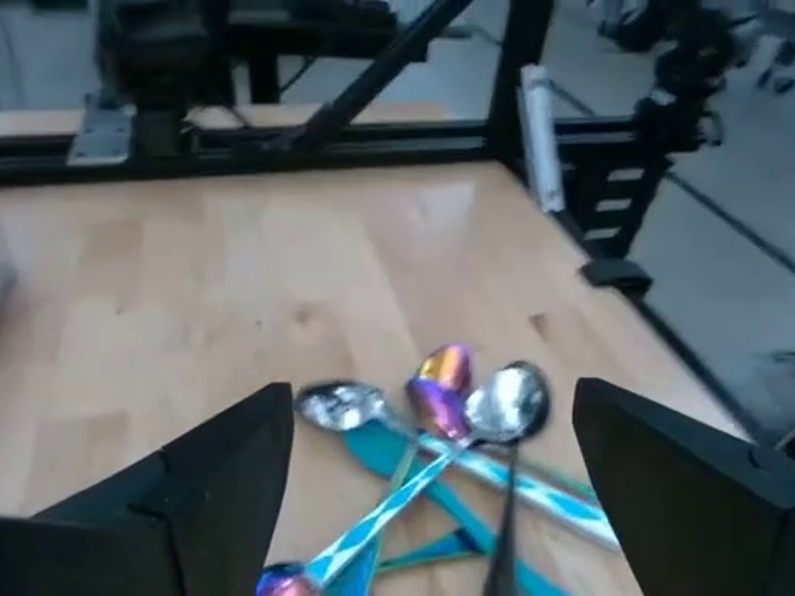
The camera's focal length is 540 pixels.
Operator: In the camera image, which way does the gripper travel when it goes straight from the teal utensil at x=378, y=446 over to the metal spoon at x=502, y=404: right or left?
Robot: right
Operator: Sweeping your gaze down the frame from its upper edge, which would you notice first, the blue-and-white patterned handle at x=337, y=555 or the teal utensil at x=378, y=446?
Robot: the teal utensil
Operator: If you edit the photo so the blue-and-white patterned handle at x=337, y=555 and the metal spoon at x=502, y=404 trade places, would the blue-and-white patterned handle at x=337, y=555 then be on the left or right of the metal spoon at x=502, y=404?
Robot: right
